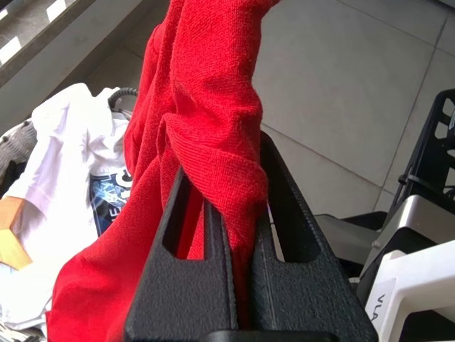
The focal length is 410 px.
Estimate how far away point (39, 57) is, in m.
0.907
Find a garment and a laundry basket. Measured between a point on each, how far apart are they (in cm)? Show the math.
Garment: pixel (72, 185), depth ~ 64.3 cm
Laundry basket: pixel (11, 149), depth ~ 68.6 cm
Offset across the image ~ 13.1 cm
Depth offset = 68.6 - 64.3 = 4.3 cm
Straight-line distance = sqrt(offset across the image**2 + depth offset**2) = sqrt(13.1**2 + 4.3**2) = 13.8 cm
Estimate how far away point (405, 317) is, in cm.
46.7
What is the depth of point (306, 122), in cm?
116.8
